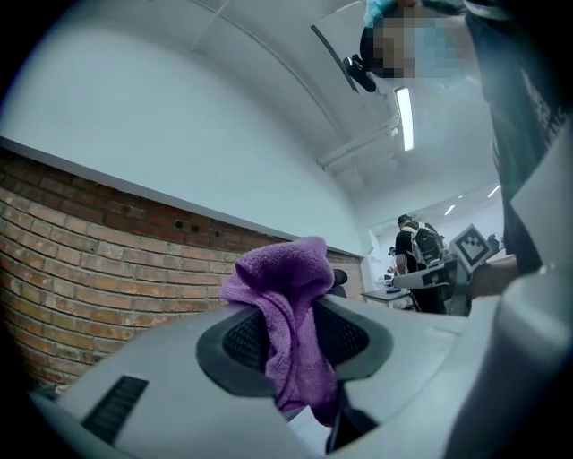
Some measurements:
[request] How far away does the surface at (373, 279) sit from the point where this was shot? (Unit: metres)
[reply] 2.56m.
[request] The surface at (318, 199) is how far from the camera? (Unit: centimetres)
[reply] 150cm.
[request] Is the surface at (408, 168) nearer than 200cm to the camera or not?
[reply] No.
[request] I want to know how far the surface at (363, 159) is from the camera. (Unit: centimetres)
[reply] 225cm.
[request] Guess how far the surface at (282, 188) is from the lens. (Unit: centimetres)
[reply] 100cm.
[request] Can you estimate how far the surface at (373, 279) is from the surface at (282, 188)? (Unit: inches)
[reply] 111in.
